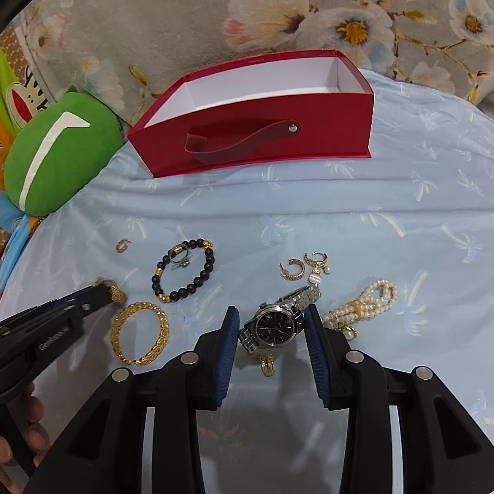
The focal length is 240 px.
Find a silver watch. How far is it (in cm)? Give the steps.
Pixel: (274, 326)
Edge pixels: (274, 303), (291, 341)
Size in the image = √((291 − 274)² + (341 − 303)²) = 42 px
Real size ≈ 2.3 cm
Depth = focal length × real size ÷ size in the image = 240 × 2.3 ÷ 42 = 13.1 cm
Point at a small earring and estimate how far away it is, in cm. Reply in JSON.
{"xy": [299, 263], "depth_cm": 18.6}
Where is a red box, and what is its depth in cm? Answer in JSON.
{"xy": [290, 105], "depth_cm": 21.9}
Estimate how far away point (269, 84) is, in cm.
38.8
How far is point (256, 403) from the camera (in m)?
0.127
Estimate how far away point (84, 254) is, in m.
0.246
